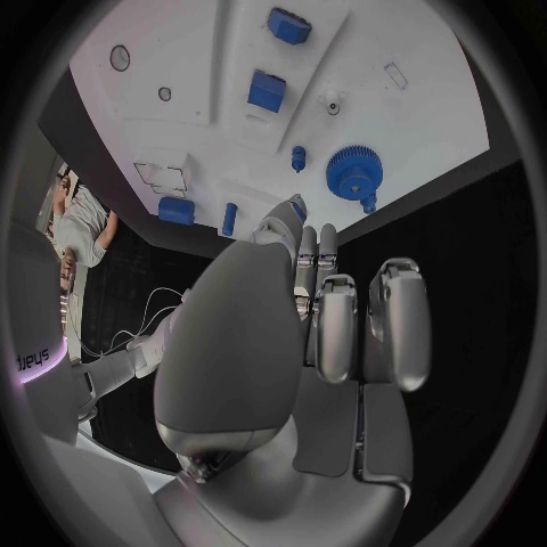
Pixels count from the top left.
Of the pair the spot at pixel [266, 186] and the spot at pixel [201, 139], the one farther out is the spot at pixel [266, 186].
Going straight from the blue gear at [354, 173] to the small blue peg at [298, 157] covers 0.055 metres.
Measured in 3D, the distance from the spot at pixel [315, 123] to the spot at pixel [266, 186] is 0.094 metres.
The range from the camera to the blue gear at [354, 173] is 0.119 metres.
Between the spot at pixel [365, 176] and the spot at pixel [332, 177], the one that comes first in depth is the spot at pixel [365, 176].
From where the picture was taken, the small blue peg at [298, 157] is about 0.129 metres away.
